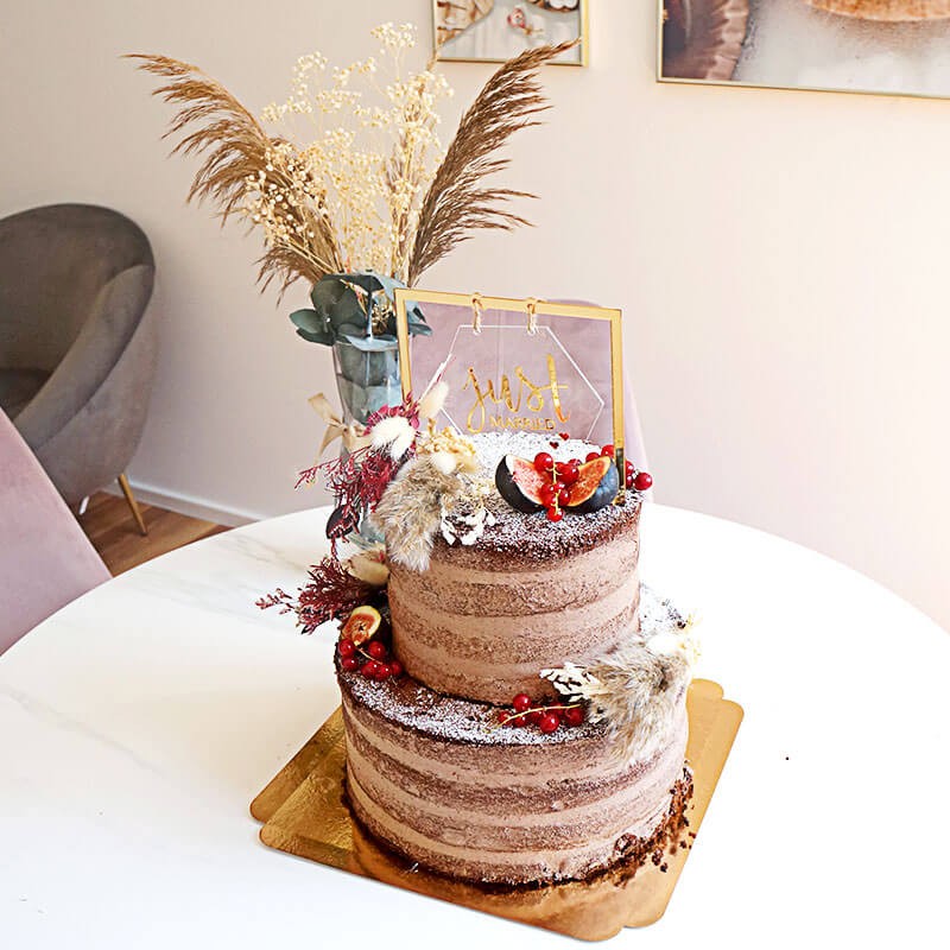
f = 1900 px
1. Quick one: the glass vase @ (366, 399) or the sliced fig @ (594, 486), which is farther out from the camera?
Farther: the glass vase
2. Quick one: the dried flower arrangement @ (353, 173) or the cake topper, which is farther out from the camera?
Farther: the dried flower arrangement
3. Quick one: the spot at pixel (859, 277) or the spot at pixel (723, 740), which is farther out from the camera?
Farther: the spot at pixel (859, 277)
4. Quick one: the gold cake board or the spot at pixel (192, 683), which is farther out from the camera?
Farther: the spot at pixel (192, 683)
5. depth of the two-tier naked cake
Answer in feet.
4.1 feet, roughly.
